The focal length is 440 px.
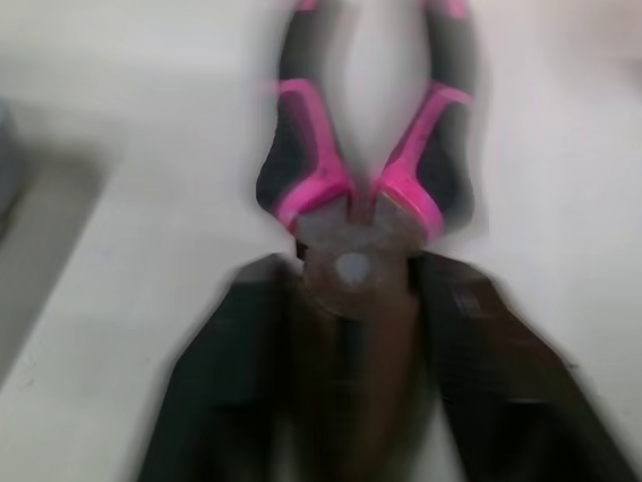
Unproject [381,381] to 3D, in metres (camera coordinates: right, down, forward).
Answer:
(0.010, 0.024, 0.076)

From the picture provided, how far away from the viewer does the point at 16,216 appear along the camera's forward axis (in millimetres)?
110

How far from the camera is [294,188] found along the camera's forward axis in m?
0.096

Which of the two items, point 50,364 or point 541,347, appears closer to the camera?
point 541,347

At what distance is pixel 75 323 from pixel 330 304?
0.060 meters

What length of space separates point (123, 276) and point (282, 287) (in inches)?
1.76

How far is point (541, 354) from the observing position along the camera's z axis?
0.216 ft

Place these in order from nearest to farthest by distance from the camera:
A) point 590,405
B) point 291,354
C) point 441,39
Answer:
1. point 590,405
2. point 291,354
3. point 441,39

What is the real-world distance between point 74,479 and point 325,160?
0.264 ft

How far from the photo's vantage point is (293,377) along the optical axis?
0.081 metres

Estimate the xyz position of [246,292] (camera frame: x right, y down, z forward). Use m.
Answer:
(-0.014, 0.009, 0.080)

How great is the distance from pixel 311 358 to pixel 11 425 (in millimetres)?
63

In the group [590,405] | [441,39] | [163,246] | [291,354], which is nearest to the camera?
[590,405]

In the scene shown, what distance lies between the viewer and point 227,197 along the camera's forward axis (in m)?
0.116

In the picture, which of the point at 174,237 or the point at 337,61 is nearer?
the point at 174,237

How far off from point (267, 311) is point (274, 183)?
1.35 inches

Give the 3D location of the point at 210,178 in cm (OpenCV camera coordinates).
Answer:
(-3.0, -1.7, 11.9)

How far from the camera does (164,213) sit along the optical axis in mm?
113

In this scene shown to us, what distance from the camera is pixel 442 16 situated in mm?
140

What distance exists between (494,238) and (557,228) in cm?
1.7

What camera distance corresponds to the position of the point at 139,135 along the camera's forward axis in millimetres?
126

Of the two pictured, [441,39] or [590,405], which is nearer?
[590,405]

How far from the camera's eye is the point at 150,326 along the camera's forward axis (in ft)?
0.323
